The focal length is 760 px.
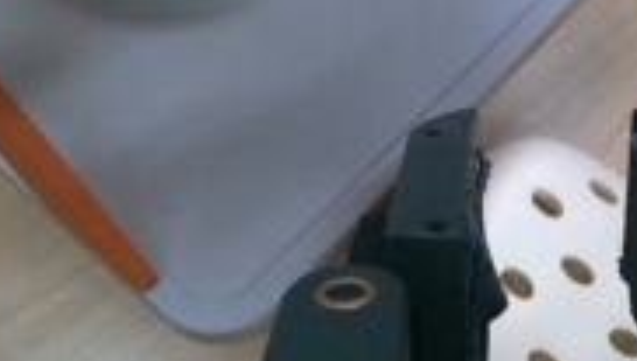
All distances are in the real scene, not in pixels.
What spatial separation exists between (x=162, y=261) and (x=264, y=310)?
35 millimetres

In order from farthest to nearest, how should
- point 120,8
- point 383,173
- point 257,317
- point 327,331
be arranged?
point 383,173 → point 257,317 → point 120,8 → point 327,331

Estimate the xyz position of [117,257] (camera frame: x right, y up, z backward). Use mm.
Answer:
(-56, -22, -235)

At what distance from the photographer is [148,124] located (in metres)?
0.272

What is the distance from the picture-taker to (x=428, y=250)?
0.254 ft

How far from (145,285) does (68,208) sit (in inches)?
1.31

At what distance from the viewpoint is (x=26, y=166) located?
218 millimetres

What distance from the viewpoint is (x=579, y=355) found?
18.4 cm

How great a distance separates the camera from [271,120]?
0.274 m

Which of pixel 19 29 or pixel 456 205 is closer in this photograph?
pixel 456 205

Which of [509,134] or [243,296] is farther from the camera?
[509,134]

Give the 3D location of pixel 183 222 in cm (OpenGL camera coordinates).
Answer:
(-4.1, -1.3, -25.6)

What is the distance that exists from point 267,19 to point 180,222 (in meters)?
0.085

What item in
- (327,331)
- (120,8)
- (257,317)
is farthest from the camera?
(257,317)

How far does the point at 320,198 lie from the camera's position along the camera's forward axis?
263 mm

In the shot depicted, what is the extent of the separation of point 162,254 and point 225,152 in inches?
1.59

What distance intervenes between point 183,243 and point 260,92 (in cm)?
6.1

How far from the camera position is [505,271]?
0.630 feet

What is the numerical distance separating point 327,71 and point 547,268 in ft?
0.406

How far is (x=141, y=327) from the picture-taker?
0.249m

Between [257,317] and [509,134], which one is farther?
[509,134]

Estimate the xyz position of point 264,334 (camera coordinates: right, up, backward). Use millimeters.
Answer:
(-16, -49, -251)

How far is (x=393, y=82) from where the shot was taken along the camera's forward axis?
282mm
